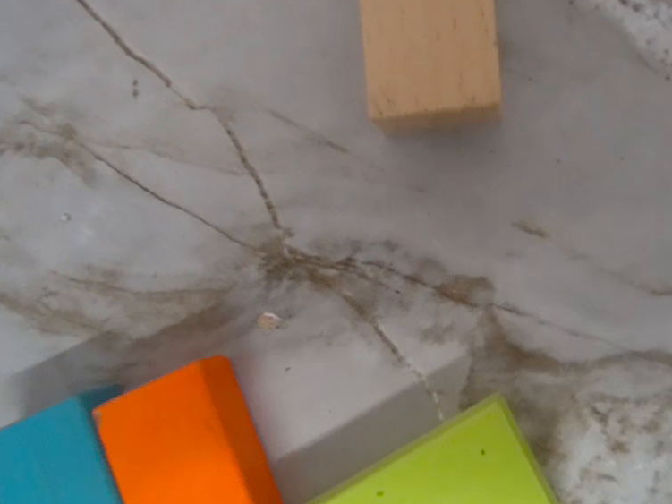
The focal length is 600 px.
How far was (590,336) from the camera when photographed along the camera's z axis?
0.130 metres

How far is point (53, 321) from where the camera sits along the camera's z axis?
0.564 feet

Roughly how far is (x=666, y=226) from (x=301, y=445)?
100 millimetres

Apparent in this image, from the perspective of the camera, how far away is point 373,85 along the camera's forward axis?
135mm

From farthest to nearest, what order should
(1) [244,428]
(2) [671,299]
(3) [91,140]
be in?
(3) [91,140]
(1) [244,428]
(2) [671,299]

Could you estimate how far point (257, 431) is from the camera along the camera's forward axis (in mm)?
154

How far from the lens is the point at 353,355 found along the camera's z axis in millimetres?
147

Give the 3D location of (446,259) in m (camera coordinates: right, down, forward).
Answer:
(0.027, 0.002, 0.142)

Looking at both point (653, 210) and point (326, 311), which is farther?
point (326, 311)

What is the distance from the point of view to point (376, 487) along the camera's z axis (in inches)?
5.11

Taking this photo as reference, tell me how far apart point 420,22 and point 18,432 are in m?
0.127

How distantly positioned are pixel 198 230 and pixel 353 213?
40mm

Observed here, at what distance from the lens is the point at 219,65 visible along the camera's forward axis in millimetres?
162

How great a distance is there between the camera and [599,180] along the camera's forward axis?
0.432ft

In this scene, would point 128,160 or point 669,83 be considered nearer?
point 669,83

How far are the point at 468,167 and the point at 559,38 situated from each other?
35mm

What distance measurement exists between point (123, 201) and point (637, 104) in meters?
0.128

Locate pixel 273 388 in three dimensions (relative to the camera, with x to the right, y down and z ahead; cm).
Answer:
(-1.4, 3.2, 15.3)

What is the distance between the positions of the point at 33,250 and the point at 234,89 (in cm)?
6.5

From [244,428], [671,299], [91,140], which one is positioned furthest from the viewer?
[91,140]

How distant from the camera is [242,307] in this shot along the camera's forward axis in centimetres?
15.7

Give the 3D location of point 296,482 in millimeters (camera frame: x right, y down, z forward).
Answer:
(-9, 53, 150)
